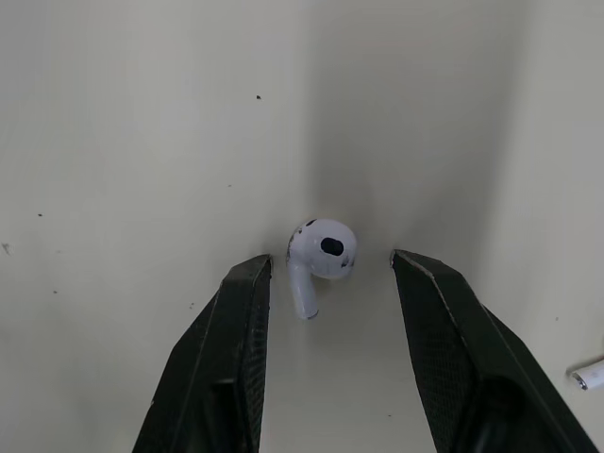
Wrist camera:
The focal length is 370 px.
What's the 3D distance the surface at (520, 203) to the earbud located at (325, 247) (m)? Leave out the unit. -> 0.054
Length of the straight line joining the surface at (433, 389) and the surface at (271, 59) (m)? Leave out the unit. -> 0.078
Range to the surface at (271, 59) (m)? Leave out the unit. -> 0.083
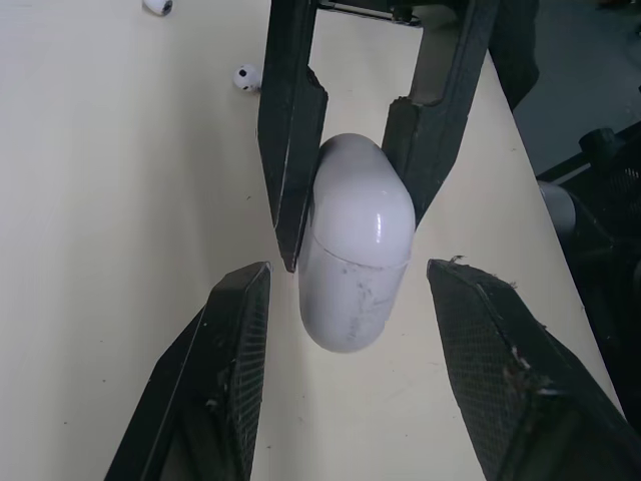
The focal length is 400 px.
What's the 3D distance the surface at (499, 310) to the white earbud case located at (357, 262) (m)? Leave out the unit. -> 0.027
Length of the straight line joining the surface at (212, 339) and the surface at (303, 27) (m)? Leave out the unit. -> 0.067
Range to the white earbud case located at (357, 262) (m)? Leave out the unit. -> 0.076
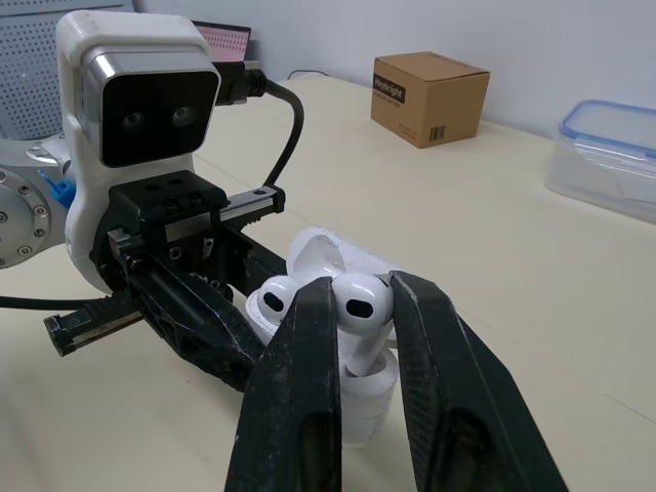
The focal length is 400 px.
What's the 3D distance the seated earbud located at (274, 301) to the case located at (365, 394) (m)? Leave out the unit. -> 0.038
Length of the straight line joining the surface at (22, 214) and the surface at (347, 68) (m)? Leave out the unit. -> 0.717
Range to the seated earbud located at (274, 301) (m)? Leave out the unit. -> 0.120
